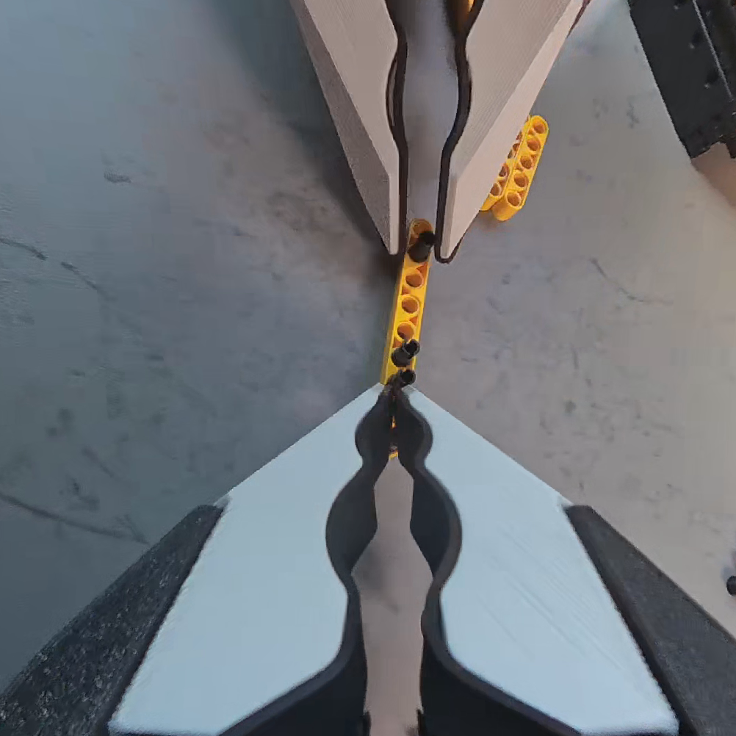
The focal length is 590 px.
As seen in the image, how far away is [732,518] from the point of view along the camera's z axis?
0.206m

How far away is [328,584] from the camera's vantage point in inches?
3.07

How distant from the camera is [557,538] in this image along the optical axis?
85mm

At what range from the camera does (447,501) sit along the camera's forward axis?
0.310 ft

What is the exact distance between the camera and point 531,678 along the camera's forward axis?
63 mm

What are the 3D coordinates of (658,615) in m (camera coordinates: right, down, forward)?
(0.038, 0.033, 0.071)

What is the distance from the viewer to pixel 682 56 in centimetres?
24.4

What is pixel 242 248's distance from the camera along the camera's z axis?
16.2 cm

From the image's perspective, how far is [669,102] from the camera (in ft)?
0.830

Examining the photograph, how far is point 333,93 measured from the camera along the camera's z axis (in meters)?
0.155
